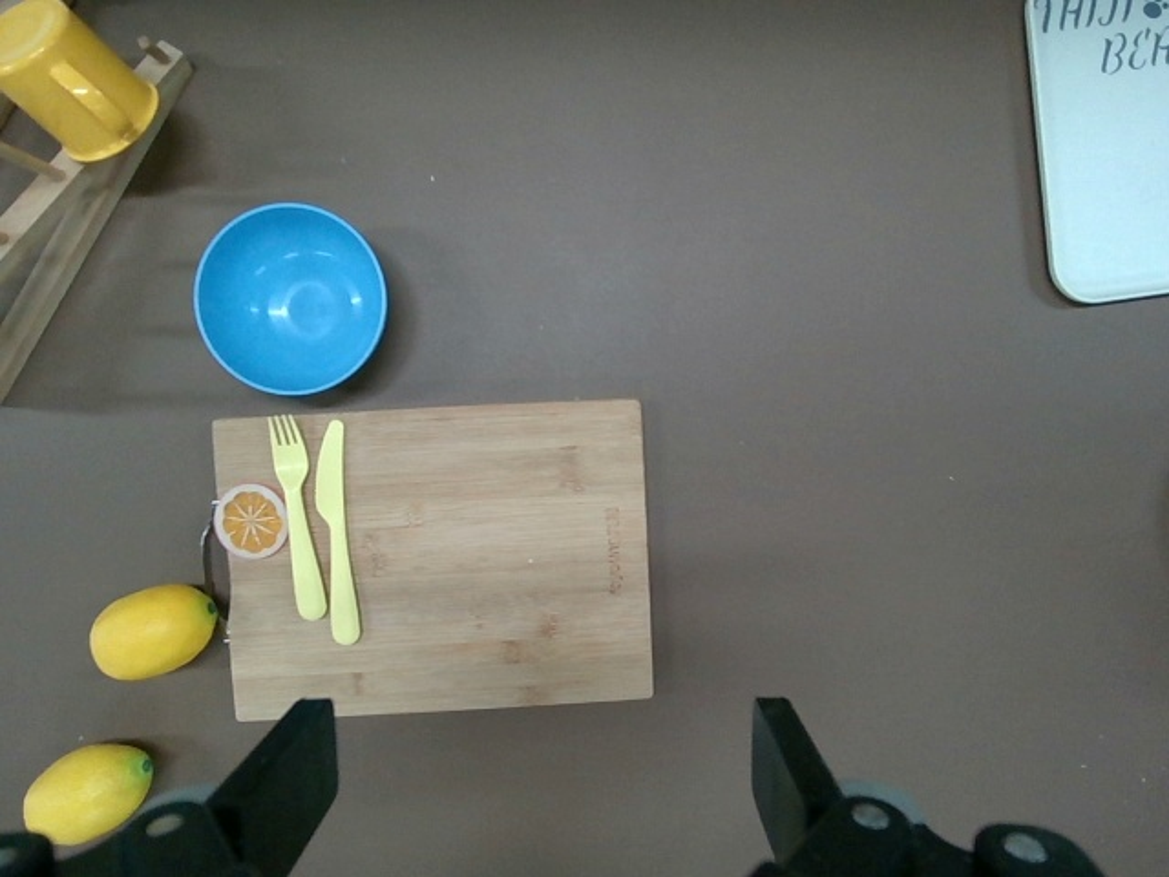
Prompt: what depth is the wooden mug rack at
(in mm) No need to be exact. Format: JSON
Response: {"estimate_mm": 506}

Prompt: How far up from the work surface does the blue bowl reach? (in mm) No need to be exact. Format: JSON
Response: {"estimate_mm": 51}

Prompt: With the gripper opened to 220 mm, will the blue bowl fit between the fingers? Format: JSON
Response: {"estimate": true}

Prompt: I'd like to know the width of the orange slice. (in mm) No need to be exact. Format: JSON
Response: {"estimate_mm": 54}

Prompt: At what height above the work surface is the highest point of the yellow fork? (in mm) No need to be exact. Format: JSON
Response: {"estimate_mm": 21}

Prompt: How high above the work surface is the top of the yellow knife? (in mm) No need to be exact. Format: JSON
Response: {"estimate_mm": 17}

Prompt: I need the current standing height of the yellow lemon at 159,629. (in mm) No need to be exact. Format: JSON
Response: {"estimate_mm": 57}

